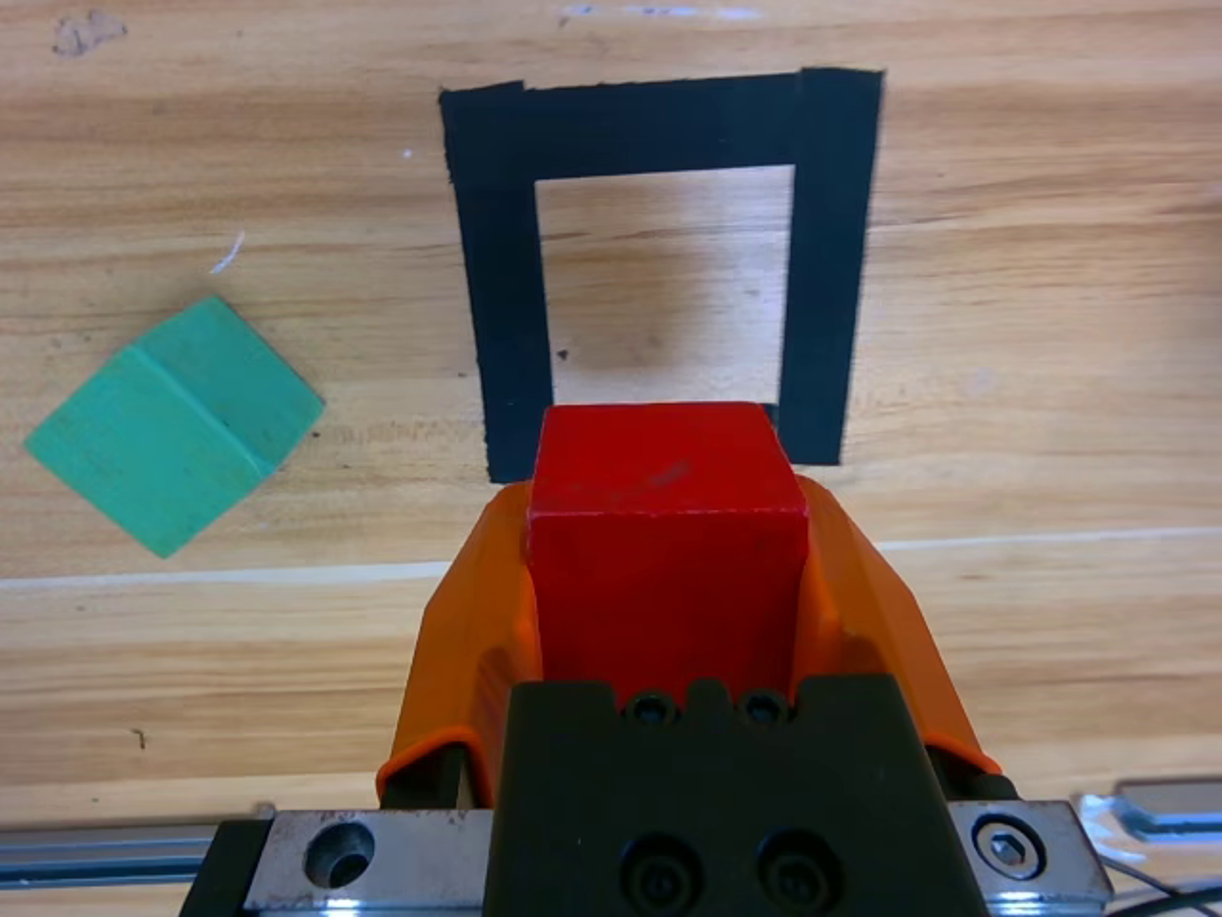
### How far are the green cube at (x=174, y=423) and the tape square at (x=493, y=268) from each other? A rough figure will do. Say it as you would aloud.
Eight centimetres.

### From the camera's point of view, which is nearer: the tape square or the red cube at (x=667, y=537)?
The red cube.

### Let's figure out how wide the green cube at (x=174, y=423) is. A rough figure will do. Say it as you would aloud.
Six centimetres.

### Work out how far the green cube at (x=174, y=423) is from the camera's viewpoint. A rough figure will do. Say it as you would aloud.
Seventeen centimetres.

